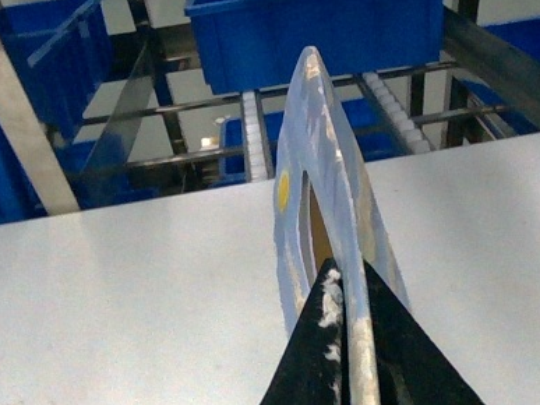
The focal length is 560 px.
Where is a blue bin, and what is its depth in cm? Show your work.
Position in the image: (261, 38)
Edges: (195, 37), (441, 0)
Size in pixels = √((441 − 195)² + (37 − 0)²) = 249 px
Physical size ≈ 44.3 cm
Distance = focal length × physical size ÷ size in pixels = 560 × 44.3 ÷ 249 = 99.6 cm
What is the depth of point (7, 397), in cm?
46.2
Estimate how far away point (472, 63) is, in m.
1.043
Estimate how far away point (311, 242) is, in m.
0.142
